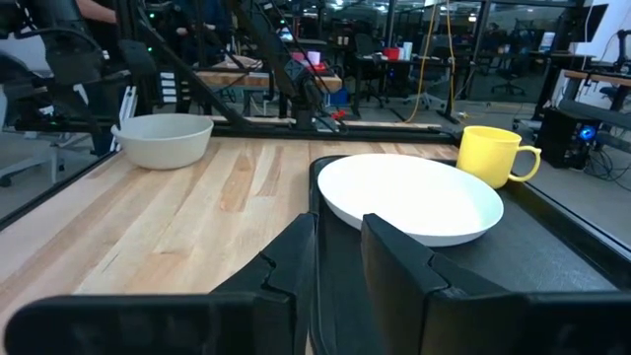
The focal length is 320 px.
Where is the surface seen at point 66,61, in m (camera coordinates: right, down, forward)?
(-0.320, -0.150, 0.409)

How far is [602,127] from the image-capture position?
2783mm

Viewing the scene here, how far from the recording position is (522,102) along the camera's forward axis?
13.890ft

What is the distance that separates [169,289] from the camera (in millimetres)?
302

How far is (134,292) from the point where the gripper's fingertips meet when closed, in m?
0.273

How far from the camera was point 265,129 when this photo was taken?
2.432 feet

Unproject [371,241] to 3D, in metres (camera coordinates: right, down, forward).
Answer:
(0.016, 0.018, 0.089)

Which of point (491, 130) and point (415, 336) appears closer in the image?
point (415, 336)

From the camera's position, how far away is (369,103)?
4212 millimetres

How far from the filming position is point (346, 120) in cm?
83.0

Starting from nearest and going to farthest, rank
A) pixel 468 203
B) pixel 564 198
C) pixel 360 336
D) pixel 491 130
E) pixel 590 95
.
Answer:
1. pixel 360 336
2. pixel 468 203
3. pixel 491 130
4. pixel 564 198
5. pixel 590 95

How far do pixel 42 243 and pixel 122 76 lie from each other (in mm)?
254

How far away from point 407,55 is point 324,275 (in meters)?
3.646

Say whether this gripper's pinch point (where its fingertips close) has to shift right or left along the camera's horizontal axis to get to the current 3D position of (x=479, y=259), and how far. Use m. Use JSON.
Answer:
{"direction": "right", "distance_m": 0.176}

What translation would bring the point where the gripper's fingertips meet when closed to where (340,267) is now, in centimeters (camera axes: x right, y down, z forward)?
(1.6, 7.6, 23.0)

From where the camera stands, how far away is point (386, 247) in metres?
0.079

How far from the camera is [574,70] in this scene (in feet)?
9.899

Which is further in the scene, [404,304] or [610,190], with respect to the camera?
[610,190]

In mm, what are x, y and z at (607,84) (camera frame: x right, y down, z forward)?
(2695, -860, 2926)

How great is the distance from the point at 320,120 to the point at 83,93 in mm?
467

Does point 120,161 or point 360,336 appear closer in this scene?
point 360,336

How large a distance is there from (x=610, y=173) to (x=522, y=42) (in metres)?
1.991

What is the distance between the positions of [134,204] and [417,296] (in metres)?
0.467

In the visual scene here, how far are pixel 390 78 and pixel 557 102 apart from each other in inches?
69.16

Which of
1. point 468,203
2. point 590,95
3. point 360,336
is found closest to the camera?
point 360,336

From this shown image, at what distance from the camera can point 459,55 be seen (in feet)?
12.606

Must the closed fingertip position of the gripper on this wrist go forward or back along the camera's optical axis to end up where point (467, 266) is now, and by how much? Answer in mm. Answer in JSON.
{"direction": "forward", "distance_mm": 238}
